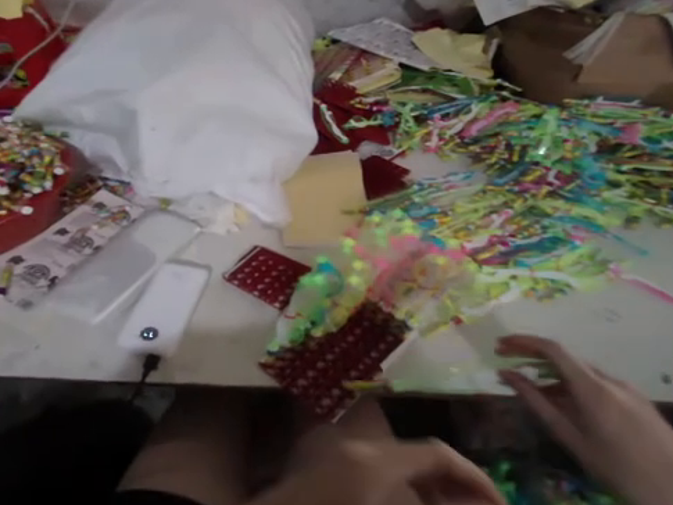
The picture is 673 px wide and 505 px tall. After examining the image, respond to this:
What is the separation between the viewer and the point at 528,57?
3.216ft

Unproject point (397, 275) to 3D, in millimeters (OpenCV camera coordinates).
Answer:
(66, 31, 561)

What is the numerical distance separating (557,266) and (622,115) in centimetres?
47.3

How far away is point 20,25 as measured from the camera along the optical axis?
62.3 centimetres

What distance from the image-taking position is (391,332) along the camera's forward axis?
612 millimetres

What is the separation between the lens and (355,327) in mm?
612

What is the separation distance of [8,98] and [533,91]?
119.3 cm

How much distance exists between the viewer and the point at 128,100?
1.741 ft

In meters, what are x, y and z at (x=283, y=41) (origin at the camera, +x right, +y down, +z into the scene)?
(-0.085, -0.497, 0.699)

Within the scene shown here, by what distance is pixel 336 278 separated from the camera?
45.6cm

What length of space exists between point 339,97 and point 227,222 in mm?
506

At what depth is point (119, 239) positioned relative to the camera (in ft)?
2.065

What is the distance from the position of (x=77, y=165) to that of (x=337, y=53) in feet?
2.676

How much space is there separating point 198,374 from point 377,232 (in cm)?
30.2

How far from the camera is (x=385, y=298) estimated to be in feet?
1.896

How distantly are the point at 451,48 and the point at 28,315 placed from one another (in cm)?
118.2

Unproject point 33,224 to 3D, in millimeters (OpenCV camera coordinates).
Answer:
(-421, -42, 550)

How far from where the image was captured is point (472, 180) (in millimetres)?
896
